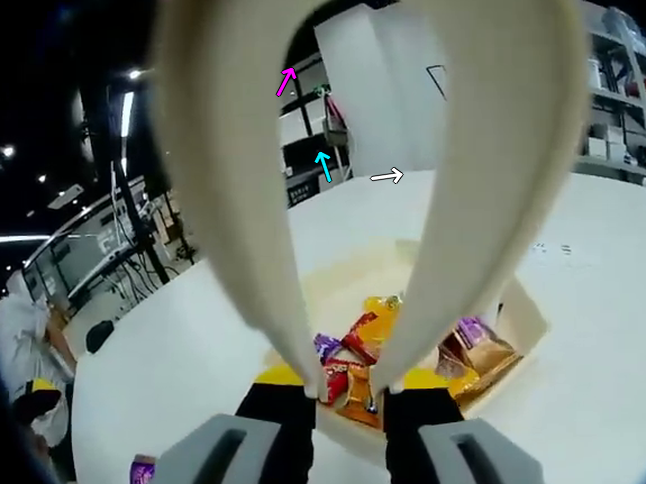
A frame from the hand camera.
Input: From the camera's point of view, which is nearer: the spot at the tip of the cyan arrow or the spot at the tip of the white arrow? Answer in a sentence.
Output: The spot at the tip of the white arrow is in front.
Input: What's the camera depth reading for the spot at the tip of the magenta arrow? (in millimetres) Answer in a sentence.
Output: The camera is 2974 mm from the spot at the tip of the magenta arrow.
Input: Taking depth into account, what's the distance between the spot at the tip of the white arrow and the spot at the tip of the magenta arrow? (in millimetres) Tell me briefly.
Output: Looks like 3359 mm.
